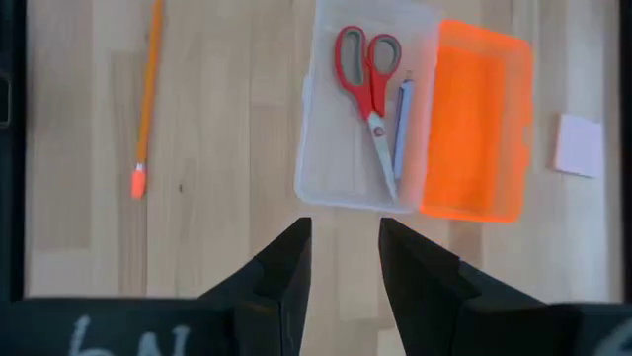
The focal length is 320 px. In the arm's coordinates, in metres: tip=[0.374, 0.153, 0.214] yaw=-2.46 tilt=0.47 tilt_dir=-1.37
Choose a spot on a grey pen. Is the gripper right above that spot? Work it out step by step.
Grey pen: pixel (403, 129)
Spot straight below the gripper: (274, 207)
Gap right in the image ≈ 0.140 m
Gap up in the image ≈ 0.086 m
Image right, in the arm's axes = (cos(yaw), sin(yaw)) = (cos(-2.46), sin(-2.46)) = (-0.777, -0.630)
Image up, in the arm's axes = (-sin(yaw), cos(yaw)) = (0.630, -0.777)
Move = gap right × image right + gap up × image up = 0.140 × (-0.777, -0.630) + 0.086 × (0.630, -0.777) = (-0.055, -0.155) m
Target = tip + move = (0.374, 0.153) + (-0.055, -0.155) = (0.319, -0.002) m
Distance to move = √((-0.055)² + (-0.155)²) = 0.164 m
Lined up (within 0.02 m)? 0.164 ≥ 0.02, so no
